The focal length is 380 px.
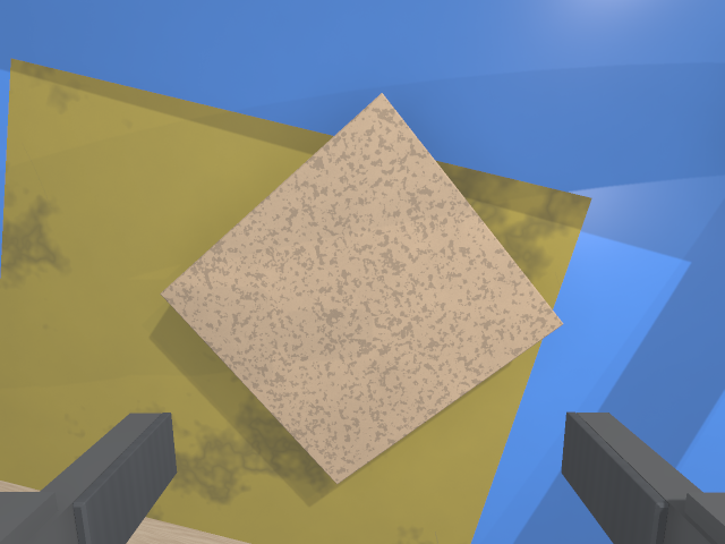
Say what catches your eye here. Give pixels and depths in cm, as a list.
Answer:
- box (361, 295): 20.6 cm

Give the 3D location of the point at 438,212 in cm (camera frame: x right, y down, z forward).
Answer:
(3.9, -3.1, 19.6)

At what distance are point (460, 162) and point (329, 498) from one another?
0.236 metres

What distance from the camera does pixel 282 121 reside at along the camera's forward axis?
218mm

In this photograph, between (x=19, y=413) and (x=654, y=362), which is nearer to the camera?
(x=654, y=362)

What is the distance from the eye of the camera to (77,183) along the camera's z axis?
231 mm

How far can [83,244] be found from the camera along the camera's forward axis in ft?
0.779

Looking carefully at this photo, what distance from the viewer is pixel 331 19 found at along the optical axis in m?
0.207

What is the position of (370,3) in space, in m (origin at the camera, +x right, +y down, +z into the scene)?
(0.005, -0.144, 0.204)

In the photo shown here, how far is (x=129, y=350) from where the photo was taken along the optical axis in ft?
0.818

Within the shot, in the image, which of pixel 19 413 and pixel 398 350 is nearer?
pixel 398 350

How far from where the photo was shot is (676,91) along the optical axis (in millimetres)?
204

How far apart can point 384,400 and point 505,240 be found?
0.116 metres

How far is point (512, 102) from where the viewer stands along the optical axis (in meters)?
0.209

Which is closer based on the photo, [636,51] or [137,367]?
[636,51]

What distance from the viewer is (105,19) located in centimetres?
21.3

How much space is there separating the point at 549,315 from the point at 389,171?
0.375 feet

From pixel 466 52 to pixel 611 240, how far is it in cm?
13.4
